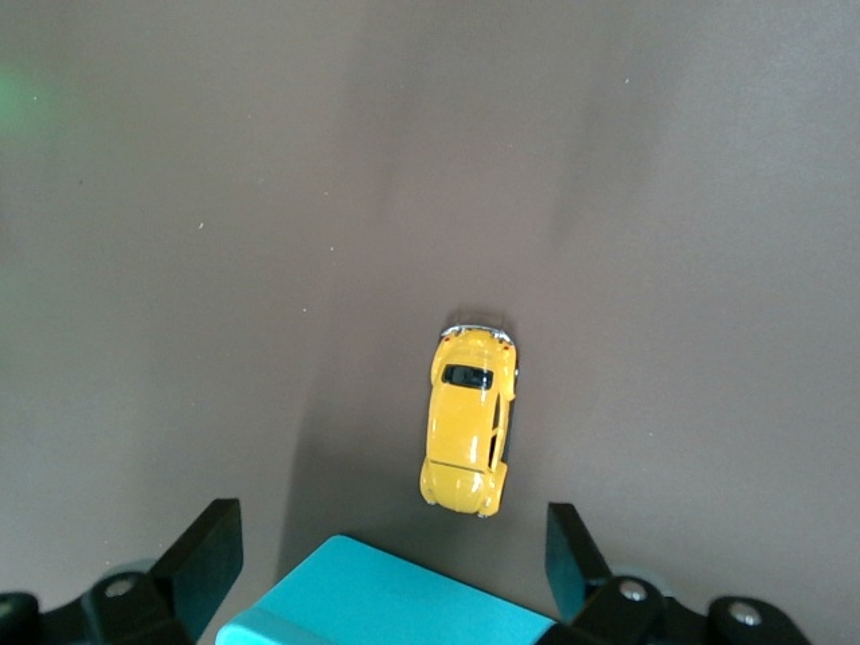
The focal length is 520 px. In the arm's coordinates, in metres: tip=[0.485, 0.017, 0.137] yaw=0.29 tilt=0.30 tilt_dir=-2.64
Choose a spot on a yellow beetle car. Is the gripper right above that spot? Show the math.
Yellow beetle car: at (473, 372)
Where the gripper would land: (471, 404)
Gap right in the image ≈ -0.001 m
Gap up in the image ≈ 0.016 m
Image right, in the arm's axes = (cos(yaw), sin(yaw)) = (cos(0.29), sin(0.29)) = (0.958, 0.286)
Image up, in the arm's axes = (-sin(yaw), cos(yaw)) = (-0.286, 0.958)
Move = gap right · image right + gap up · image up = -0.001 · (0.958, 0.286) + 0.016 · (-0.286, 0.958) = (-0.006, 0.015) m
Target = tip + move = (0.485, 0.017) + (-0.006, 0.015) = (0.479, 0.032) m
Length of the move = √((-0.006)² + 0.015²) = 0.016 m
Lined up (within 0.02 m)? 0.016 < 0.02, so yes
